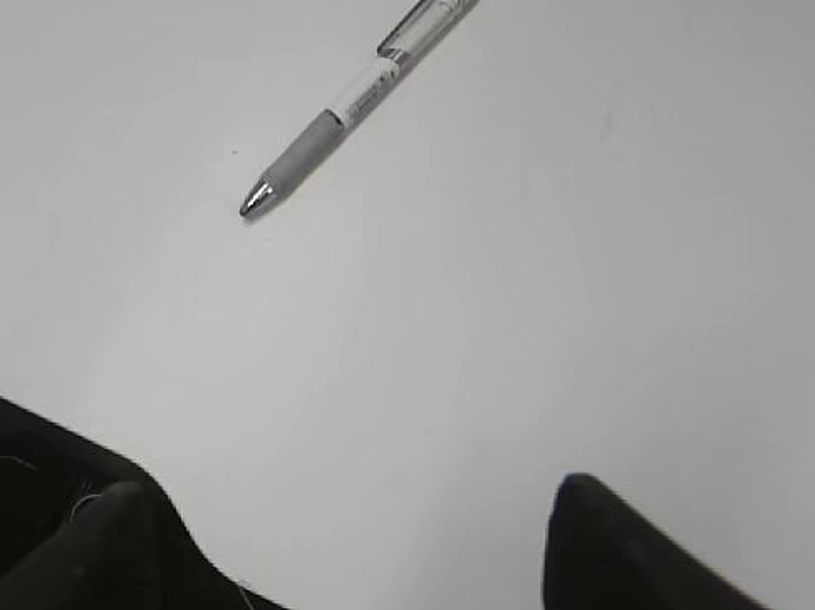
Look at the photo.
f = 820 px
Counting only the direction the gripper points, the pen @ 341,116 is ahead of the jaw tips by 241 millimetres.
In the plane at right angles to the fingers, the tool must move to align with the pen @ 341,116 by 0 millimetres to the left and 30 millimetres up.
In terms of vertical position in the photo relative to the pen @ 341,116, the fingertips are further down.
